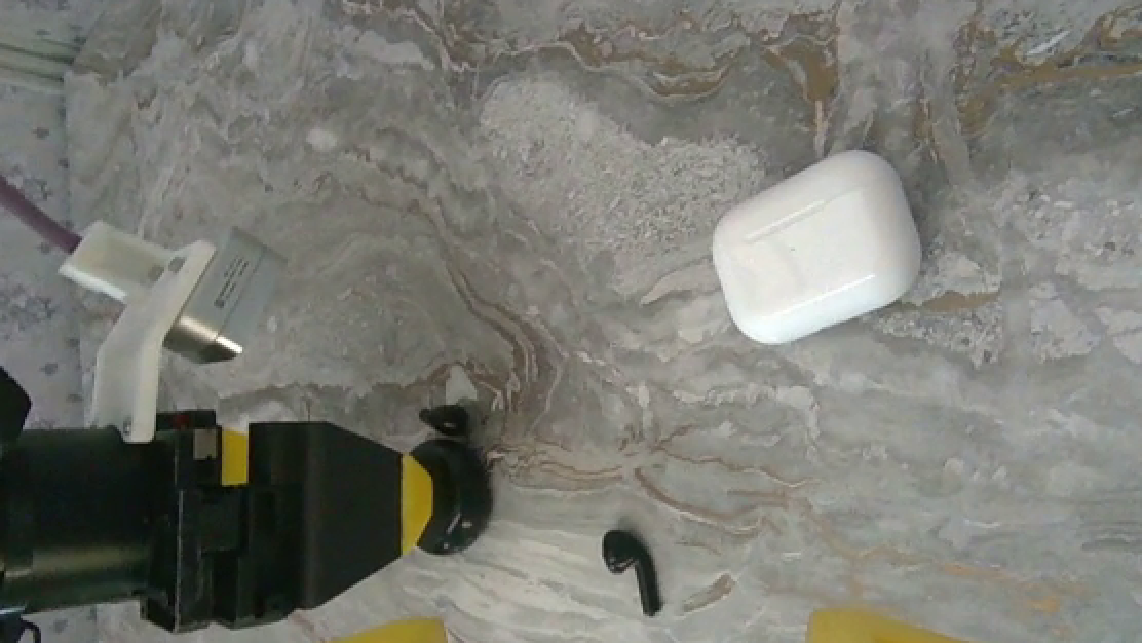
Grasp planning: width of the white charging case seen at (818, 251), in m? 0.056 m
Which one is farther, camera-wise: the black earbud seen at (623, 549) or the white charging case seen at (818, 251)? the black earbud
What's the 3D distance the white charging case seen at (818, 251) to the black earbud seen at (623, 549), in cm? 12.8 cm
